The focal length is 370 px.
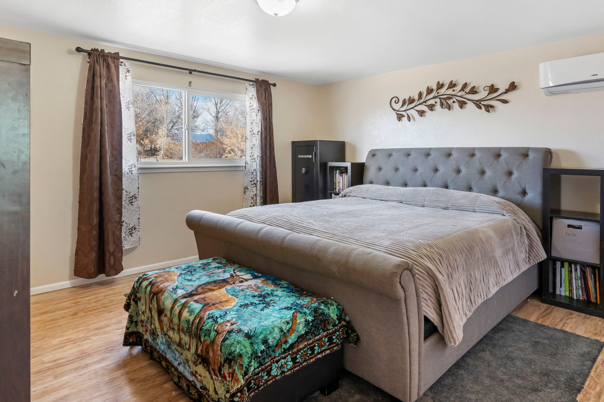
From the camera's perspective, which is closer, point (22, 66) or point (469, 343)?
point (22, 66)

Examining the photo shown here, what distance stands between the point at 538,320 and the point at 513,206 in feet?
2.81

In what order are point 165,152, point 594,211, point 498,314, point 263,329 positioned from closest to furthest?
point 263,329 → point 498,314 → point 594,211 → point 165,152

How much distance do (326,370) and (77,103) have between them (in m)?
3.07

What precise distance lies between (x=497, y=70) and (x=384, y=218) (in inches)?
74.9

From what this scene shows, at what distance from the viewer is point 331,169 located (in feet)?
15.3

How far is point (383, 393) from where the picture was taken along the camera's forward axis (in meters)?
1.75

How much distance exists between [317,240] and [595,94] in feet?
8.49

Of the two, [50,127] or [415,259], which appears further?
[50,127]

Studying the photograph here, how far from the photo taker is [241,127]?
4.43 m

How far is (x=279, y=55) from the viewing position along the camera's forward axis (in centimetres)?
361

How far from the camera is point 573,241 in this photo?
2.63 metres

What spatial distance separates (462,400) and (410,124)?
2.98m

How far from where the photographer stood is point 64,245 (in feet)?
10.9

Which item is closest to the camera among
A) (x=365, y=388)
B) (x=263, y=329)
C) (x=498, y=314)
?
(x=263, y=329)

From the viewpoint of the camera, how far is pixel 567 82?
2688 millimetres

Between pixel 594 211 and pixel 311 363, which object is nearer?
pixel 311 363

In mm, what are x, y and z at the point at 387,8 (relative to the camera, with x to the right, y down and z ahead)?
(575, -1285, 2422)

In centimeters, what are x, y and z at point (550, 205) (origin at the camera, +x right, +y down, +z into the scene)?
(196, 4, 276)

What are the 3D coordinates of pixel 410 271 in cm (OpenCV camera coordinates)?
(45, 29, 148)

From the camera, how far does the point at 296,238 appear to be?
6.38ft

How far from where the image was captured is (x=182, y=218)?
3986 mm

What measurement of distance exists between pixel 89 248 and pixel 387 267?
9.36 feet
